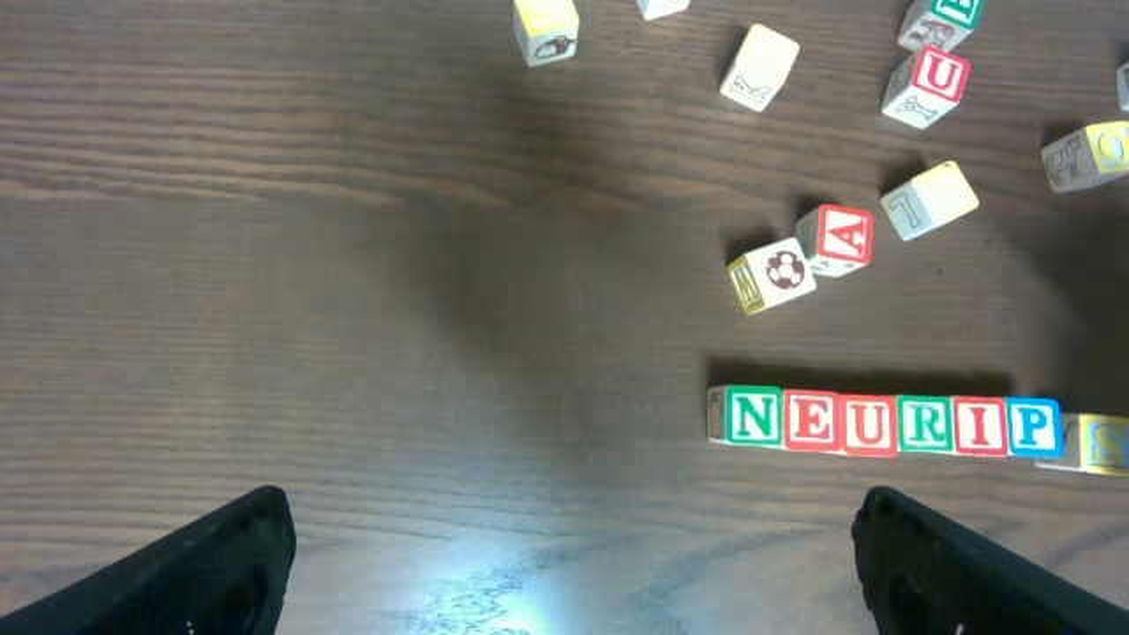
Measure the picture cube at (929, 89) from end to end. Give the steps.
Actual size ≈ 4.1 cm
Endpoints: (892, 74), (959, 101)
Size in pixels = √((959 - 892)² + (101 - 74)²) = 72 px
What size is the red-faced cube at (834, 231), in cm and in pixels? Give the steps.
Actual size ≈ 3.8 cm
Endpoints: (834, 205), (834, 276)
Size in pixels = 276 - 205 = 71 px
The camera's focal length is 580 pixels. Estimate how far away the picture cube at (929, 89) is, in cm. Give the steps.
Depth = focal length × actual size / size in pixels = 580 × 4.1 / 72 = 33.0 cm
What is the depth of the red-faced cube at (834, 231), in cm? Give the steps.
Depth = focal length × actual size / size in pixels = 580 × 3.8 / 71 = 31.0 cm
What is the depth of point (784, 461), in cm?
31.3
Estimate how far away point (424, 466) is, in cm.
29.9
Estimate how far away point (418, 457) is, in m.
0.299
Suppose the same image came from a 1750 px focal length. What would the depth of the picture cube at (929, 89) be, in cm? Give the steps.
Depth = focal length × actual size / size in pixels = 1750 × 4.1 / 72 = 99.7 cm
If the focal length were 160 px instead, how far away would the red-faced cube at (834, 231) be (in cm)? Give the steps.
Depth = focal length × actual size / size in pixels = 160 × 3.8 / 71 = 8.6 cm
